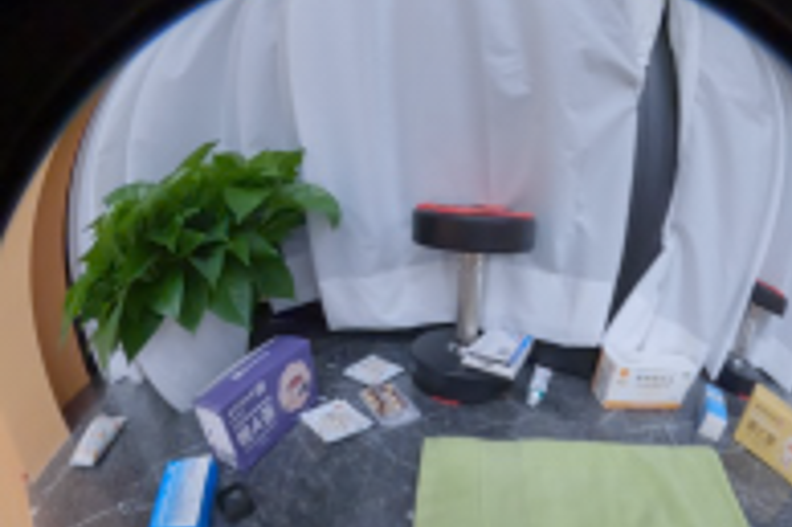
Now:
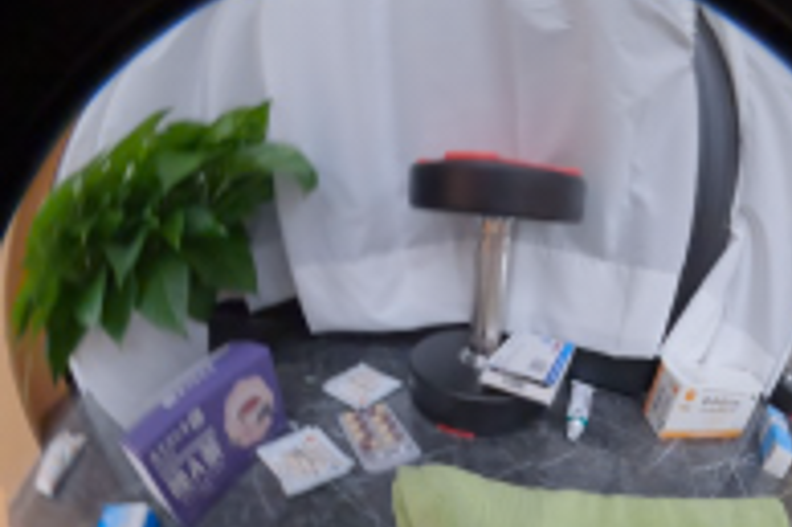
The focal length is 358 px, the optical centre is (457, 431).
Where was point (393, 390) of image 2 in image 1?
[398, 373]
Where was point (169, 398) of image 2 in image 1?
[235, 373]
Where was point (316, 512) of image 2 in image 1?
[348, 454]
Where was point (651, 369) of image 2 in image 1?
[594, 355]
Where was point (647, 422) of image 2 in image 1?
[593, 395]
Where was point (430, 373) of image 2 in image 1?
[427, 359]
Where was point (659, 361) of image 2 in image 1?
[601, 348]
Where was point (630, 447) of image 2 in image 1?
[578, 412]
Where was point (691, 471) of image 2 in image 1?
[629, 431]
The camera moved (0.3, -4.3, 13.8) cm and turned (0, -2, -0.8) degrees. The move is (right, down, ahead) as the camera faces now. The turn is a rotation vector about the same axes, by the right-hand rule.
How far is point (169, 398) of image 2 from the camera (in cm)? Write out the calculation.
Same point in image 1: (235, 373)
Lens distortion: too large to triangulate
Depth ≈ 23.8 cm
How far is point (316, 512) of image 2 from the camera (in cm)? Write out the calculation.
Same point in image 1: (348, 454)
Lens distortion: too large to triangulate
Depth ≈ 28.1 cm
